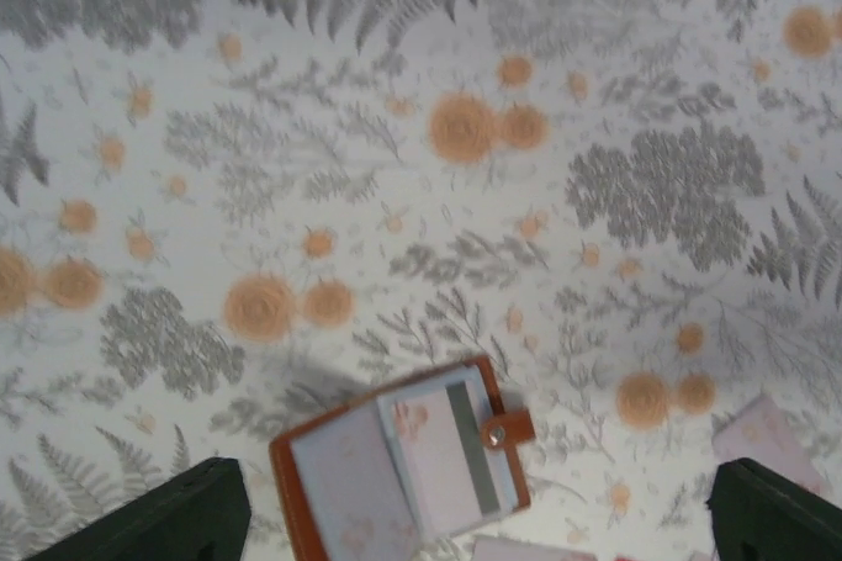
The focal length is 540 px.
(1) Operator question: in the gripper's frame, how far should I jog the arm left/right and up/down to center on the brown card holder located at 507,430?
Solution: Right 17 millimetres and down 144 millimetres.
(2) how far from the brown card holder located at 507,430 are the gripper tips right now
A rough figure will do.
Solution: Around 240 millimetres.
